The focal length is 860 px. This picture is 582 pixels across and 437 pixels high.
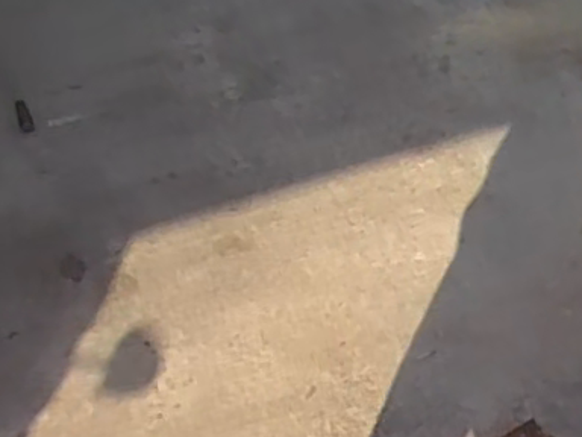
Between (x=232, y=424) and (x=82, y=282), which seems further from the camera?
(x=82, y=282)

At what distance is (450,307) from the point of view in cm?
165.2

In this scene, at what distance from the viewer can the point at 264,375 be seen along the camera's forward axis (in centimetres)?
154.5

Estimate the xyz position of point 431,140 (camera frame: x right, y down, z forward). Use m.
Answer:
(0.323, -0.180, 1.959)

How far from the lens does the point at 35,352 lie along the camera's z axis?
1.551 metres

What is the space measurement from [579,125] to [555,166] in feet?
0.514

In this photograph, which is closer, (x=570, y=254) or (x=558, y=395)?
(x=558, y=395)

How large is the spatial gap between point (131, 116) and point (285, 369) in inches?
27.76

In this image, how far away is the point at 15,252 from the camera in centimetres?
174.1

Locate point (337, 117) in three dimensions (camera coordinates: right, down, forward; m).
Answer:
(0.107, -0.233, 1.978)

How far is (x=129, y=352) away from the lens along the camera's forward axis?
1575 mm

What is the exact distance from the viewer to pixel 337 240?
1.744m

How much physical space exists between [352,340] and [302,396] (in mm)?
151

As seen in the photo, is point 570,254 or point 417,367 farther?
point 570,254

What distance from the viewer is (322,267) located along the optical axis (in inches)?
67.01

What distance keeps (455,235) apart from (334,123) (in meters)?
0.406

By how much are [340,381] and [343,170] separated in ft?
1.687

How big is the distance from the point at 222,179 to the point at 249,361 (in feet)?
1.582

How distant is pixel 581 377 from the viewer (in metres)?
1.531

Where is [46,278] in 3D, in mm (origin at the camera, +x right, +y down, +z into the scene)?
(-463, 113, 1666)

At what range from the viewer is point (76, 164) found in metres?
1.895
